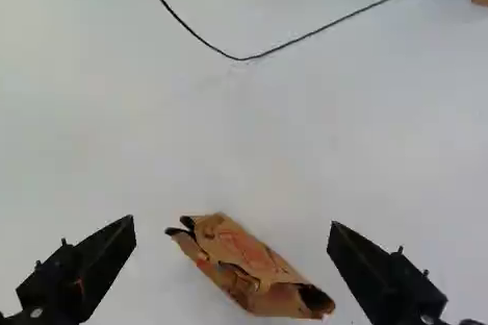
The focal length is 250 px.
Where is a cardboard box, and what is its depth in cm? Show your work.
Pixel: (246, 269)
Opposite edges: (183, 217), (305, 318)
Span in pixels = √((305 − 183)² + (318 − 217)²) = 158 px
Physical span ≈ 33.1 cm
Depth = focal length × physical span ÷ span in pixels = 250 × 33.1 ÷ 158 = 52.4 cm
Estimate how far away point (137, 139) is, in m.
1.004
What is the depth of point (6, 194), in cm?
92.1
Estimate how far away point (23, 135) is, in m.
1.017
